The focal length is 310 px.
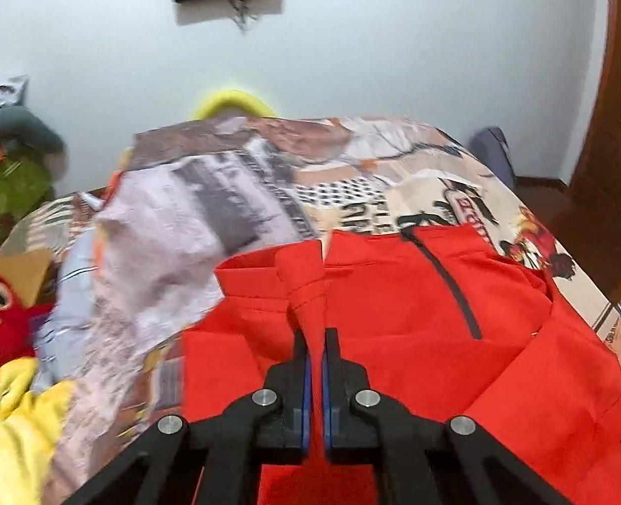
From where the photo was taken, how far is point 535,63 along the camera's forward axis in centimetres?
104.1

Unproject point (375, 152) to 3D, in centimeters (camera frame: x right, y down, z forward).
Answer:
(12.0, -18.6, 53.5)

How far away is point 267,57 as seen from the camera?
3.344 ft

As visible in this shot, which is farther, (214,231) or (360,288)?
(214,231)

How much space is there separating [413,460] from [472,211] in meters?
0.45

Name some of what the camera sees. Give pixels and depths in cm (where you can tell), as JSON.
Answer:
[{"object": "large red jacket", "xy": [415, 319], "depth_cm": 27.0}, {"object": "newspaper-print cover", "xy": [228, 209], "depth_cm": 40.2}, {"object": "yellow cloth", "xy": [14, 428]}]

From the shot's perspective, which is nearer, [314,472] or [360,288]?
[314,472]

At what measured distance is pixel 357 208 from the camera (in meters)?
0.44

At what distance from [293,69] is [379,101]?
15.81 inches

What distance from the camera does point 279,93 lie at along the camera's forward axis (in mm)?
1130

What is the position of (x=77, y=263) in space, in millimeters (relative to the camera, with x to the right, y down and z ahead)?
(-334, 14, 341)

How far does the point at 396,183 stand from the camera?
0.46m

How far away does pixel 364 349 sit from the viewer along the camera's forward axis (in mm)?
255

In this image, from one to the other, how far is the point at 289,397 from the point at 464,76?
60.60 inches

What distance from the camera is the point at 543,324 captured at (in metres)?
0.26

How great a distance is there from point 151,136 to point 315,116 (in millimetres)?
916

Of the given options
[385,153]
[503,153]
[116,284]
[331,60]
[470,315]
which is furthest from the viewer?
[503,153]

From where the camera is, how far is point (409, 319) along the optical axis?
271 mm
